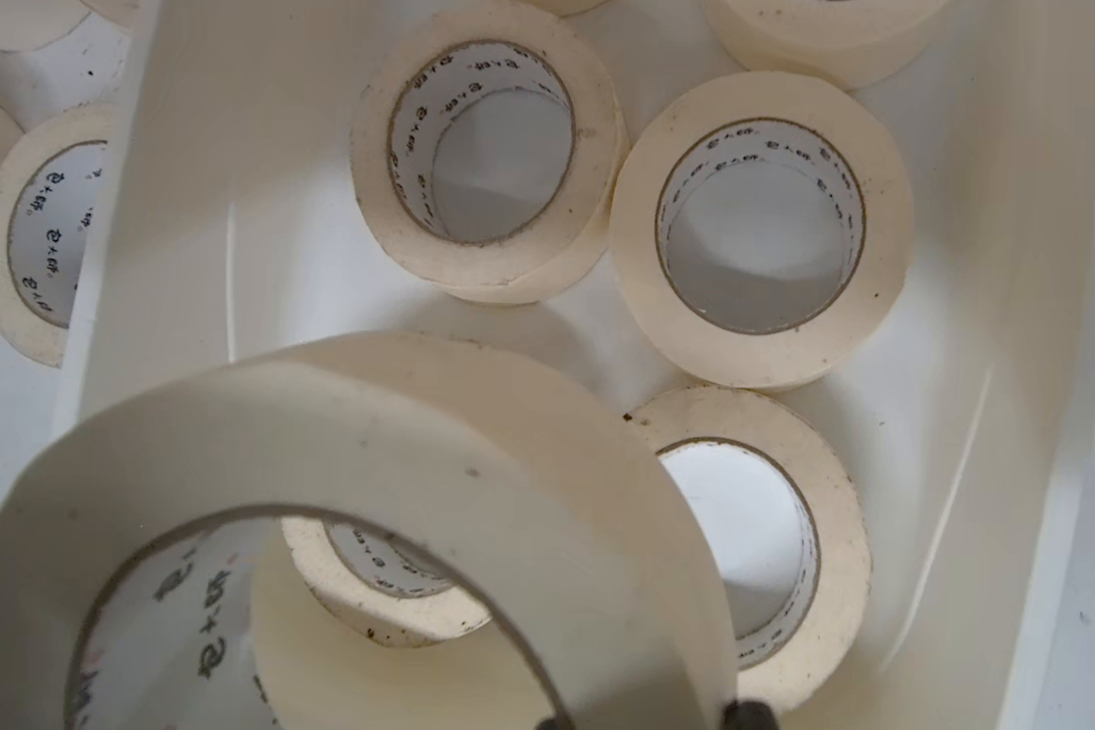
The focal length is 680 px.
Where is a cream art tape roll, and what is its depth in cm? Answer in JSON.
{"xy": [762, 146], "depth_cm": 28.7}
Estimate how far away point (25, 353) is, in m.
0.311
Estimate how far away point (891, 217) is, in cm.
25.7
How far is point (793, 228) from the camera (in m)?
0.300
